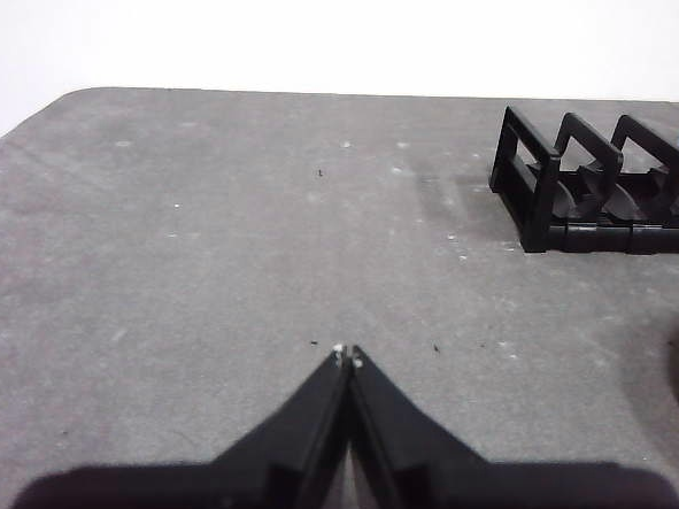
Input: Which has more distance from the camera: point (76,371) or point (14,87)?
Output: point (14,87)
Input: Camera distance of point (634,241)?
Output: 401 mm
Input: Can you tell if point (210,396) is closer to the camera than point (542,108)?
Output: yes
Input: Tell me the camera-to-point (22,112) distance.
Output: 755 mm
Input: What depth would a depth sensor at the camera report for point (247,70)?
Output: 740 mm
